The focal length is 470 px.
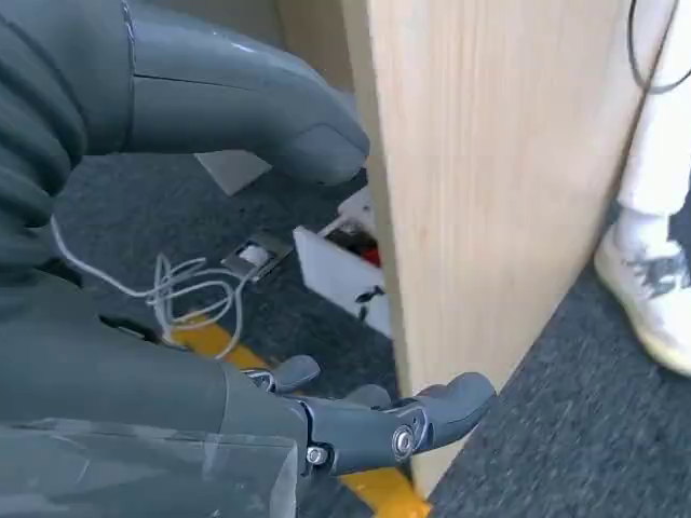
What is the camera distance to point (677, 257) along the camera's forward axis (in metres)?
0.450

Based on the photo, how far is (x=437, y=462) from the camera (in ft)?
1.280

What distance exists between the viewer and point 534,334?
45.9cm

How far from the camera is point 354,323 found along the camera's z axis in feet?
1.661

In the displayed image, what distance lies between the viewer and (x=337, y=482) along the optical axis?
0.420 meters
